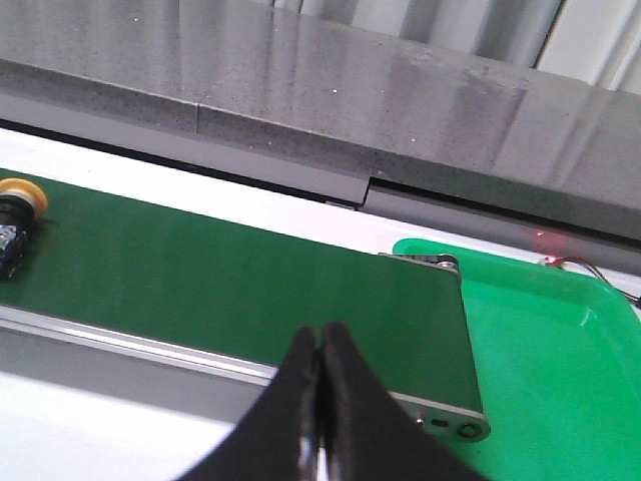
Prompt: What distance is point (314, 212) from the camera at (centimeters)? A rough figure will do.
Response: It's roughly 62 cm from the lens.

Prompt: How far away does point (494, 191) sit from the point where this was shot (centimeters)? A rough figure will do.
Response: It's roughly 59 cm from the lens.

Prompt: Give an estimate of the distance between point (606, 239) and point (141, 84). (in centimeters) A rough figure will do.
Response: Somewhere around 61 cm.

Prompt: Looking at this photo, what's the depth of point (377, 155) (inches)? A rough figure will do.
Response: It's about 23 in away.

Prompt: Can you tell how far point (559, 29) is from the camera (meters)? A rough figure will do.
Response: Estimated at 1.04 m.

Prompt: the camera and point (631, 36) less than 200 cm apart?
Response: Yes

